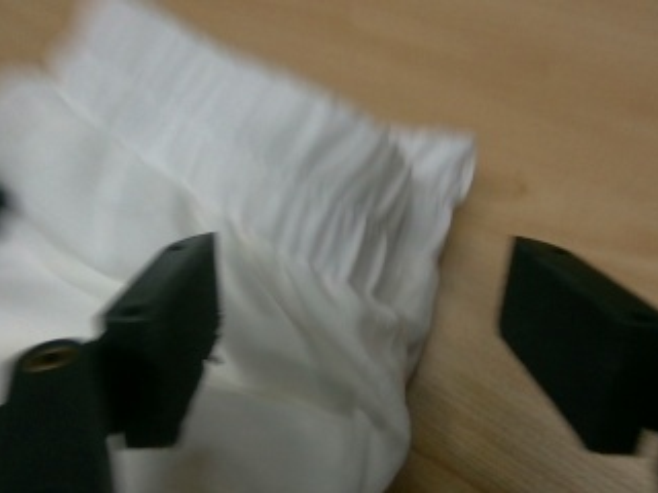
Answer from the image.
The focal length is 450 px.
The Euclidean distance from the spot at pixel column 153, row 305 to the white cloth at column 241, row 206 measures 6.8 cm.
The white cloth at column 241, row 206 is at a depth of 13.2 cm.
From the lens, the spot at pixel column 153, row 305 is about 6.7 cm away.
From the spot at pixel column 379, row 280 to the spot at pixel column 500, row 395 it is 4.7 cm.
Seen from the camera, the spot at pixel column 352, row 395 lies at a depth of 9.9 cm.
